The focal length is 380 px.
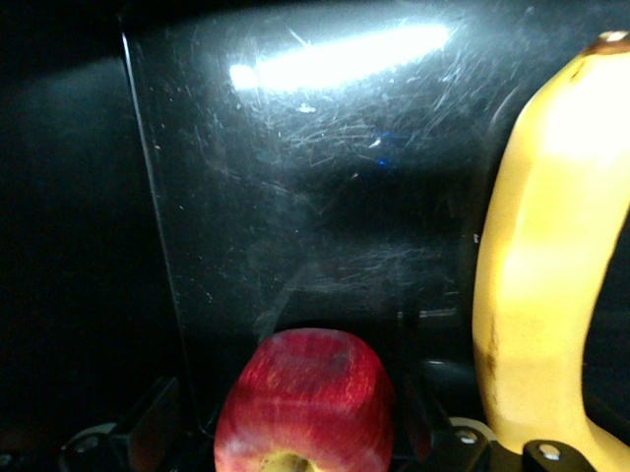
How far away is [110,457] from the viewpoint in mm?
98

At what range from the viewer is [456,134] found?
14.5 centimetres

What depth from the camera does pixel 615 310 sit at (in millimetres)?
154

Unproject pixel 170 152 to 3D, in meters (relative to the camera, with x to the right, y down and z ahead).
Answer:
(-0.066, -0.039, 0.170)

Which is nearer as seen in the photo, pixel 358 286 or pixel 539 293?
pixel 539 293

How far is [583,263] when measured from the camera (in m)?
0.117

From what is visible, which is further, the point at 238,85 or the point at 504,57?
the point at 238,85

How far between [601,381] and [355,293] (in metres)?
0.112

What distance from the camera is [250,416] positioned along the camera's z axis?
125mm

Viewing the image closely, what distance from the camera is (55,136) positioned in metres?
0.130

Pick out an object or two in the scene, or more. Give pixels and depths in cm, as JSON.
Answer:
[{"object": "small round red apple", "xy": [306, 403], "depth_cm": 12.4}]

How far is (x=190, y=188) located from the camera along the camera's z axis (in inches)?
6.81

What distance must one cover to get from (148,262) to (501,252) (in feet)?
0.482

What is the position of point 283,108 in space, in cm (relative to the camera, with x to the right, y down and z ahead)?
(-1.4, -5.3, 15.3)

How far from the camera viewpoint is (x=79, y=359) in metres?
0.138

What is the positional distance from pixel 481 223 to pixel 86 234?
0.502 feet

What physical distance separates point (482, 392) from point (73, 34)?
0.662 ft
